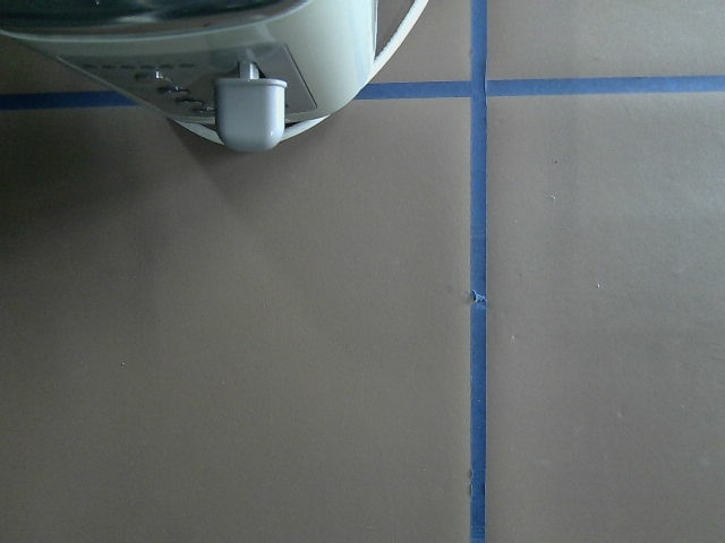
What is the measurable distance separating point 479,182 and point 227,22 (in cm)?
21.1

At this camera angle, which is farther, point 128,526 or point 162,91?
point 128,526

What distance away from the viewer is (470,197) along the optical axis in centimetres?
33.9

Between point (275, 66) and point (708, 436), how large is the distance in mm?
354

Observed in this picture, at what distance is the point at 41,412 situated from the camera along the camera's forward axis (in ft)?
1.170

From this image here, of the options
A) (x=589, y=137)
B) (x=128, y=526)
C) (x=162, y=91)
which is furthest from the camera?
(x=128, y=526)

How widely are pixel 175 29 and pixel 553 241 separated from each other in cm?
25.8

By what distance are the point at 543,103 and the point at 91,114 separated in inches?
11.40

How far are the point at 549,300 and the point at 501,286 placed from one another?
0.108 feet

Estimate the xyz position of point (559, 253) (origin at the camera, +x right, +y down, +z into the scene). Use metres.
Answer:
(0.127, -0.013, 0.341)

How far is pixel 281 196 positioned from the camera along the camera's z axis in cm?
34.2

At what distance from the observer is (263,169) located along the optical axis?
0.340 metres

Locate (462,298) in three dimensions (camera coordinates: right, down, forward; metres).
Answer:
(0.065, 0.015, 0.344)

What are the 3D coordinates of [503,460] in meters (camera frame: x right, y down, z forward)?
(0.094, 0.125, 0.352)

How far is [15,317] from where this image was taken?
1.153ft

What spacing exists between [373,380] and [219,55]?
0.227 meters

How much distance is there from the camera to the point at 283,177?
1.117 feet

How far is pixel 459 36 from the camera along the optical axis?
0.331 metres

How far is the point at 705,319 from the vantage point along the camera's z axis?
34.2 cm

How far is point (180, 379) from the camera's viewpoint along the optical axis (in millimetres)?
353

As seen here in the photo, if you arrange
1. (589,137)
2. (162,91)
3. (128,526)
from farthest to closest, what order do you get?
(128,526), (589,137), (162,91)
